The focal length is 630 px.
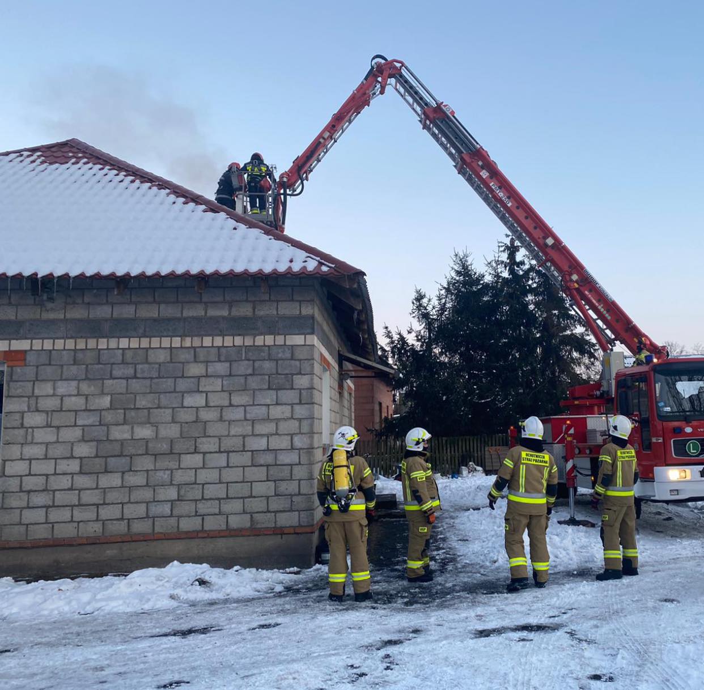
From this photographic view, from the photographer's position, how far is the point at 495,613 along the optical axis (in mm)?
5828

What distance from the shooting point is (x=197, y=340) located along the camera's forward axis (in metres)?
8.38

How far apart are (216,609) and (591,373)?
2177 cm

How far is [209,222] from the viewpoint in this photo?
9.18 metres

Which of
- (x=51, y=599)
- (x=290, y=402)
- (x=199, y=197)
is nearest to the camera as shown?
(x=51, y=599)

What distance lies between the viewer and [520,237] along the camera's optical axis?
13898 millimetres

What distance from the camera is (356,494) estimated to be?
264 inches

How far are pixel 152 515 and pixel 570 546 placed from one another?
5.58 meters

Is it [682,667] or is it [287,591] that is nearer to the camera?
[682,667]

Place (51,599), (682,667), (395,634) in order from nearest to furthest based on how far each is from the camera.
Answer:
(682,667) < (395,634) < (51,599)

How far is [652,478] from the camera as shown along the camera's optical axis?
9.13m

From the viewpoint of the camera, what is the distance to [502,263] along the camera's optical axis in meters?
24.4

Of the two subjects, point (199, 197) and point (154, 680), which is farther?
point (199, 197)

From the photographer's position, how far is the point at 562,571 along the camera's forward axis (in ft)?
24.9

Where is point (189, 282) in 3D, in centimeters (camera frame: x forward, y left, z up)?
(843, 217, 83)

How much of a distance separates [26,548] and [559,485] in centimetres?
955

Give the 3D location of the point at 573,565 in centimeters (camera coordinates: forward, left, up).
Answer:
(789, -278, -276)

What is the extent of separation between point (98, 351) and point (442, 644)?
5714 millimetres

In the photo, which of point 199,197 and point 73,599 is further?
point 199,197

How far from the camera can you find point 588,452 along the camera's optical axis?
11.2 meters

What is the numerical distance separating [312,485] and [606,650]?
4.34 metres

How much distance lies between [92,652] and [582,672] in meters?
3.81

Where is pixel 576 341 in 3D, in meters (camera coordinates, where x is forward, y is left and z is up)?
(23.14, -8.25, 0.11)
